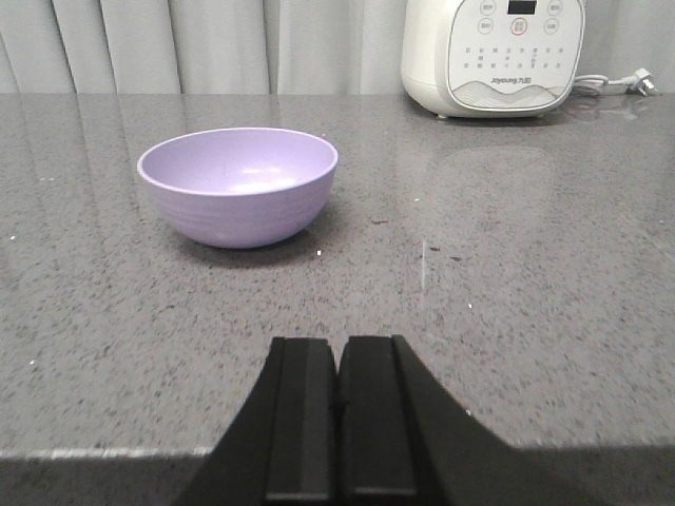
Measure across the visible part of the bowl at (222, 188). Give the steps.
Real span: about 11.6 cm
Edge pixels: (147, 188), (330, 188)
Span in the image = 330 - 147 = 183 px
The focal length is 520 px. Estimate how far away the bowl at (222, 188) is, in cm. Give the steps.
Depth = focal length * real span / span in the image = 520 * 11.6 / 183 = 33.0 cm
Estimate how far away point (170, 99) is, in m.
0.754
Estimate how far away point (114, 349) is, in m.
0.273
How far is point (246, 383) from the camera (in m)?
0.251
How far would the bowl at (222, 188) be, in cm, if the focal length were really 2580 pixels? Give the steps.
Depth = focal length * real span / span in the image = 2580 * 11.6 / 183 = 163.5 cm
